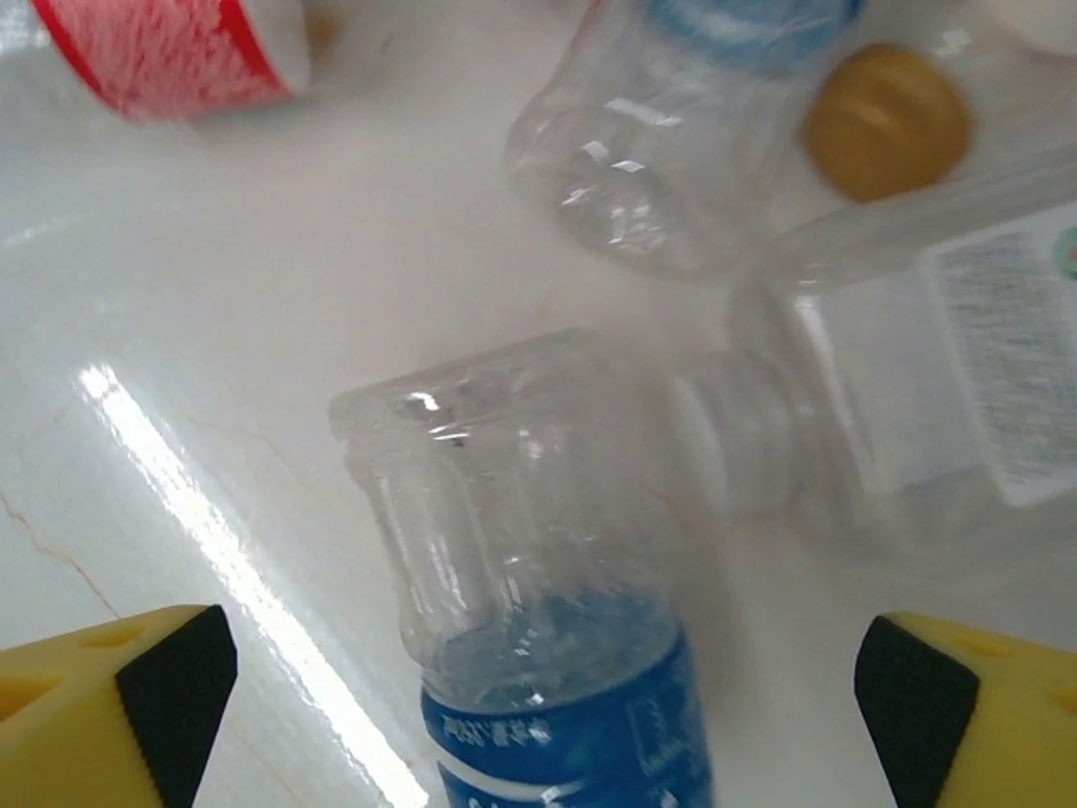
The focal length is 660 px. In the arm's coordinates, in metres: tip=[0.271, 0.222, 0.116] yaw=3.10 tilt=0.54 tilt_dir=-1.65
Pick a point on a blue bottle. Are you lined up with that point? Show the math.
Blue bottle: pixel (547, 675)
Going straight down, the gripper lands at: (535, 547)
Error right in the image ≈ 0.002 m
Error up in the image ≈ -0.020 m
Image right, in the arm's axes = (cos(yaw), sin(yaw)) = (cos(3.10), sin(3.10)) = (-0.999, 0.042)
Image up, in the arm's axes = (-sin(yaw), cos(yaw)) = (-0.042, -0.999)
Move = error right × image right + error up × image up = 0.002 × (-0.999, 0.042) + (-0.020) × (-0.042, -0.999) = (-0.001, 0.020) m
Target = tip + move = (0.271, 0.222) + (-0.001, 0.020) = (0.270, 0.242) m
Length of the move = √((-0.001)² + 0.020²) = 0.02002 m
Lined up (within 0.02 m)? 0.02002 ≥ 0.02, so no
